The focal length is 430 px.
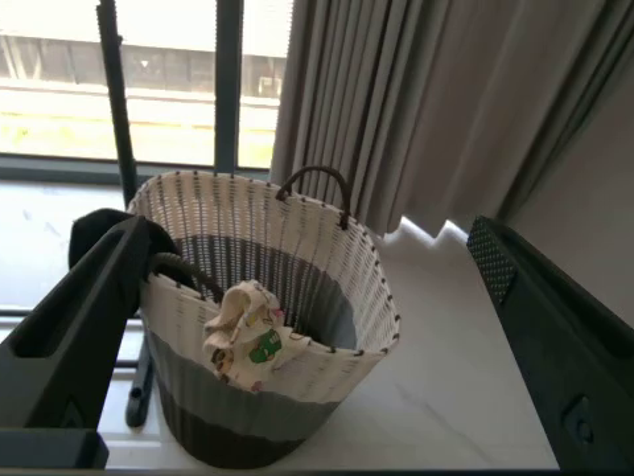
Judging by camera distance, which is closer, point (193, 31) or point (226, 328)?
point (226, 328)

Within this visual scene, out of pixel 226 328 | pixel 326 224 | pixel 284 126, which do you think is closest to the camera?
pixel 226 328

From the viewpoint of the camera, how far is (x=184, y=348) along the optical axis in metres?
0.69

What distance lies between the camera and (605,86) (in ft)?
3.93

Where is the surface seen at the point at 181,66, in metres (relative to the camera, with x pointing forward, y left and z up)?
(1.241, 0.406, 0.514)

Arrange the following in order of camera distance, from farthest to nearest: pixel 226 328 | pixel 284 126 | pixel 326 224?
pixel 284 126 > pixel 326 224 > pixel 226 328

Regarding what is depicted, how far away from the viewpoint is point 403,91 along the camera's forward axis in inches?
47.00

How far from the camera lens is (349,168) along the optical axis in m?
1.31

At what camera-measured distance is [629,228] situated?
1143mm

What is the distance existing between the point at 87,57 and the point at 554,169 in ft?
4.65

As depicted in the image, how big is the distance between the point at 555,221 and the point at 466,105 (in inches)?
17.28

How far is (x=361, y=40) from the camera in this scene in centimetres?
111.5

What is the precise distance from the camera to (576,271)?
1.26 metres

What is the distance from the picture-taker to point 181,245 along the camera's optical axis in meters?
0.94

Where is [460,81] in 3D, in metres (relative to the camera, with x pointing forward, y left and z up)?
(1.193, -0.385, 0.424)

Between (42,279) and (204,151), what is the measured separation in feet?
2.12

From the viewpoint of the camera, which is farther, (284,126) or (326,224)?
(284,126)

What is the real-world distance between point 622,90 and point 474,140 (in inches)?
14.66

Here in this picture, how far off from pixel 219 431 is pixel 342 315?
0.33 m

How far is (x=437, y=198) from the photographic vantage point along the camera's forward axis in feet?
4.63

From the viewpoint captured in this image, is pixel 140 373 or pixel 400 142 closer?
pixel 140 373

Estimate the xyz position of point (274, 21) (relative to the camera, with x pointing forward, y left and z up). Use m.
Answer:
(1.196, 0.122, 0.612)
